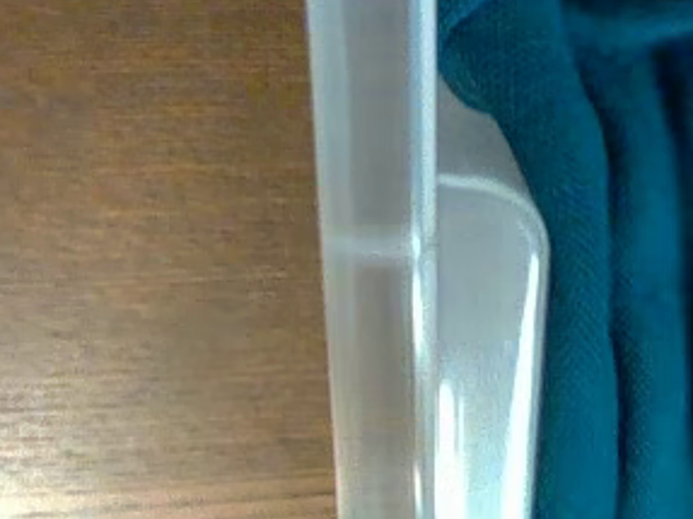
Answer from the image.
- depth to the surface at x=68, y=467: 240 millimeters
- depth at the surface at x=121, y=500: 244 millimeters
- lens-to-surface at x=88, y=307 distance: 220 millimeters
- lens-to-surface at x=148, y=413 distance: 232 millimeters
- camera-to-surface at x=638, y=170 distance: 194 millimeters
